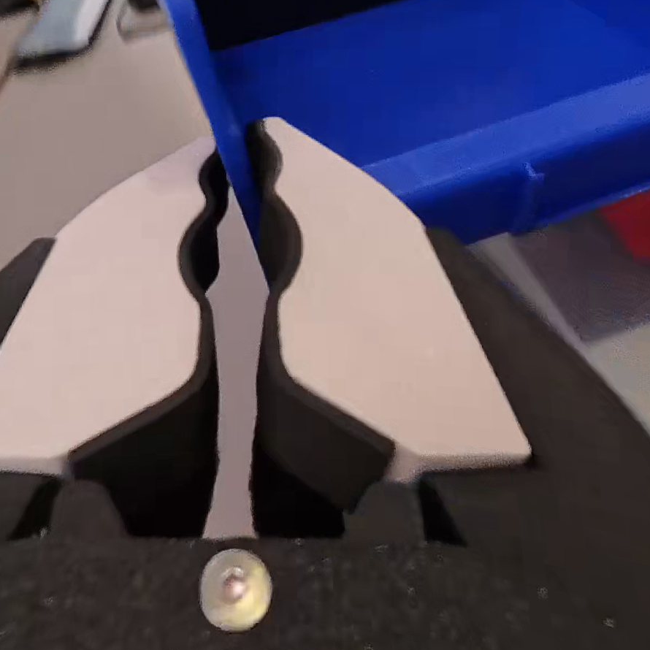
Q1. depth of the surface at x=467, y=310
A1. 0.086 meters

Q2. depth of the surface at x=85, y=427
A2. 0.067 meters

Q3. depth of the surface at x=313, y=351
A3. 0.078 meters

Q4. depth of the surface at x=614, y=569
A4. 0.065 meters

